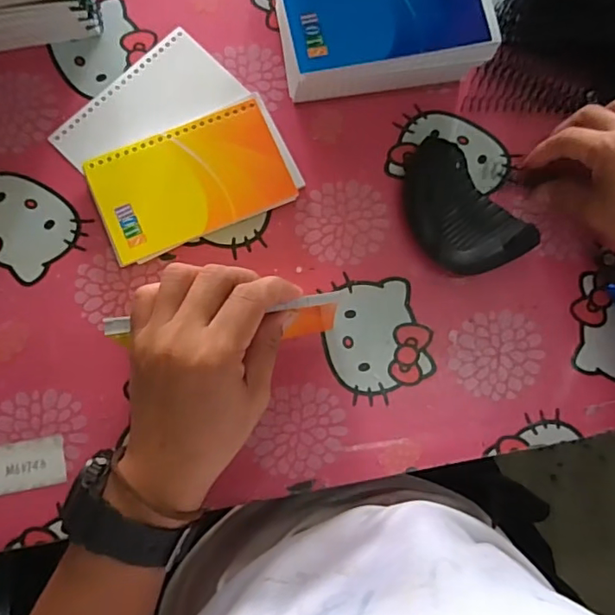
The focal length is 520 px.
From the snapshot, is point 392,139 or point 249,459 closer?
point 249,459

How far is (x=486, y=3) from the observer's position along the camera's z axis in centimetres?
34.9

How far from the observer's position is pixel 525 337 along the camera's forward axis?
377 mm

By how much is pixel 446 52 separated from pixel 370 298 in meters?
0.173

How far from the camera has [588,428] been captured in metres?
0.369

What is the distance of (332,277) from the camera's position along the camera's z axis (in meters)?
0.377

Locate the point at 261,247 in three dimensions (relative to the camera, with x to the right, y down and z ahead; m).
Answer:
(-0.033, -0.044, 0.378)

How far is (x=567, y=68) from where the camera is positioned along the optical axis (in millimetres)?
401

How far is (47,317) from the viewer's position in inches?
14.30

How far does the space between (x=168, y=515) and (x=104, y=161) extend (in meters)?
0.243

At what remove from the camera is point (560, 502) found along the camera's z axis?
3.925 feet

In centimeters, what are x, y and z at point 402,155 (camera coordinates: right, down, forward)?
(7.2, -11.4, 39.1)

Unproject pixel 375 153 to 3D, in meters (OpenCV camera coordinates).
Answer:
(0.051, -0.116, 0.392)

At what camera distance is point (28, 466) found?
34.8 cm

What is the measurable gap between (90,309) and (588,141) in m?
0.347

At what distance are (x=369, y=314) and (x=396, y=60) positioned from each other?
0.173 metres

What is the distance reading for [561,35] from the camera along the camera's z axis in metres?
0.395

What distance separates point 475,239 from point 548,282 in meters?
0.066

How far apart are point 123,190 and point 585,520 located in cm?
123.2

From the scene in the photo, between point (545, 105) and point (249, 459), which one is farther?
point (545, 105)
